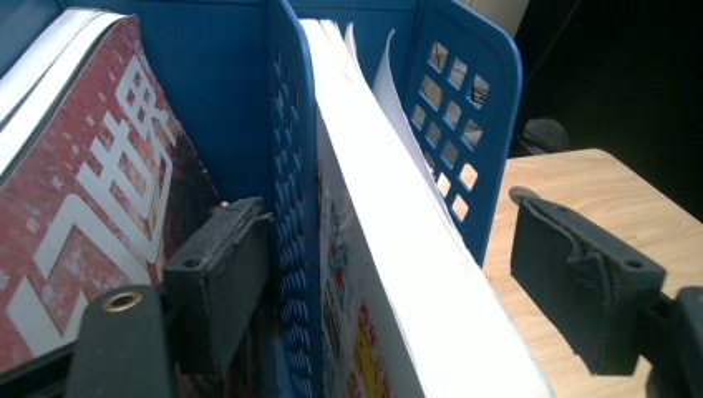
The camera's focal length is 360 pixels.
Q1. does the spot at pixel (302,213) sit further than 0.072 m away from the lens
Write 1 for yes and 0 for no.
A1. 1

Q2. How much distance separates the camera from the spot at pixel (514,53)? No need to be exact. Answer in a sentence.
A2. The distance between the lens and the spot at pixel (514,53) is 0.14 m.

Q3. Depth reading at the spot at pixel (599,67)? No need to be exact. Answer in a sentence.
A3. The picture puts the spot at pixel (599,67) at a depth of 1.44 m.

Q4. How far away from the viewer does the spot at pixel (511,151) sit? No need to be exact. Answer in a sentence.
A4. From the lens, the spot at pixel (511,151) is about 1.66 m away.

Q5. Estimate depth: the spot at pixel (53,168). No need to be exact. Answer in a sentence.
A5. Judging by eye, the spot at pixel (53,168) is 0.08 m from the camera.

